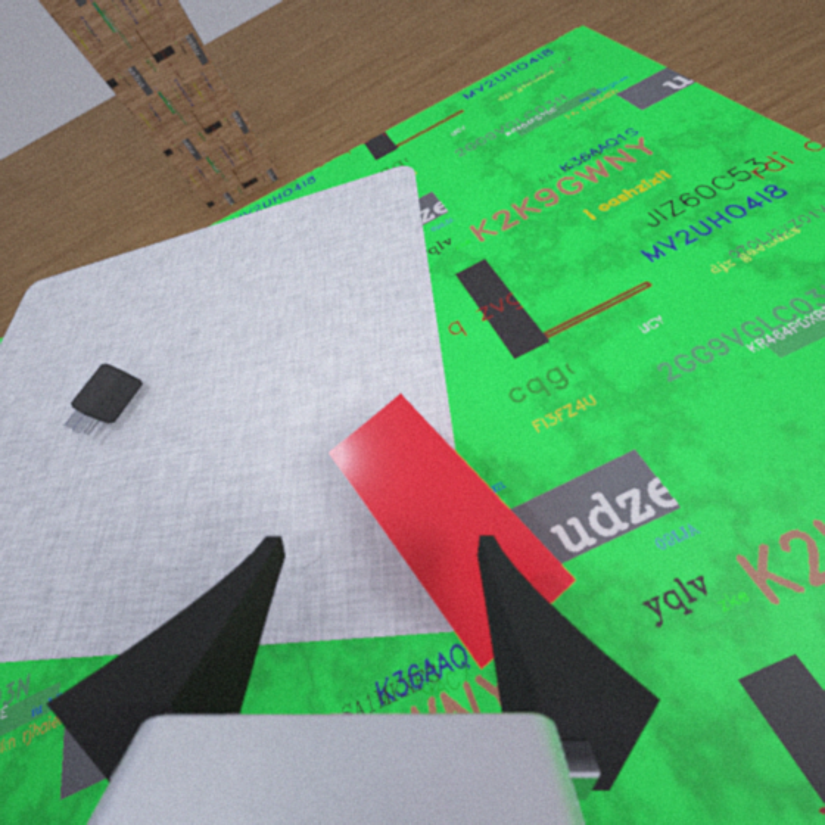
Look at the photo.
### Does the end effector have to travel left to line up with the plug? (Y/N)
Y.

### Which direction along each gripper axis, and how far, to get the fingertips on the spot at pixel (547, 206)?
Right: 12.4 cm, up: 12.7 cm and forward: 23.6 cm.

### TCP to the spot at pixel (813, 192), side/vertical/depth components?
Right: 28.3 cm, up: 13.1 cm and forward: 18.0 cm.

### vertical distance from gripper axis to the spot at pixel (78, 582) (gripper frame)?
Down: 12.0 cm.

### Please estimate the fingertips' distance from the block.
Around 4.3 cm.

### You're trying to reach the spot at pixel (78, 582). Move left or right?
Left.

